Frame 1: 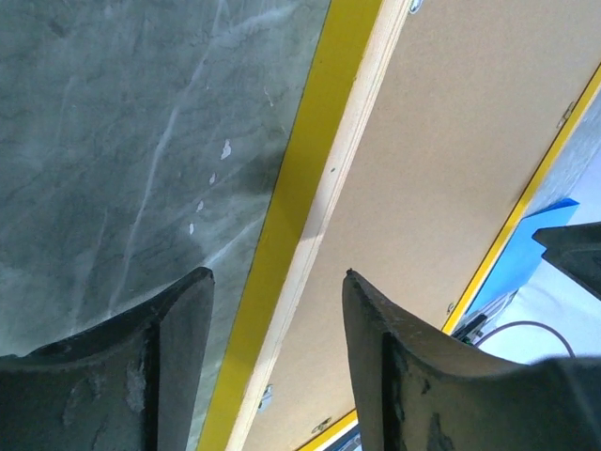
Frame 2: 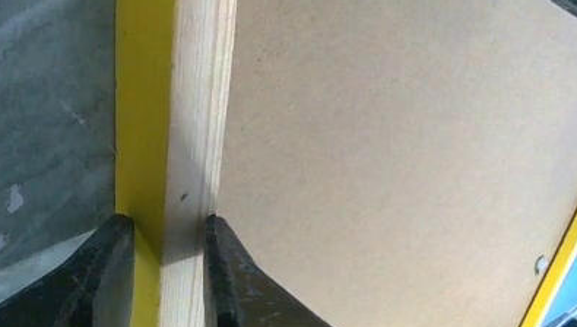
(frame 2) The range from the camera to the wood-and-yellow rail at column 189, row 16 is 12 cm.
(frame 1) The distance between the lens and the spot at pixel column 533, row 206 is 51 cm.
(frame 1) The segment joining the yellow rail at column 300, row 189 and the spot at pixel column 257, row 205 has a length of 2 cm.
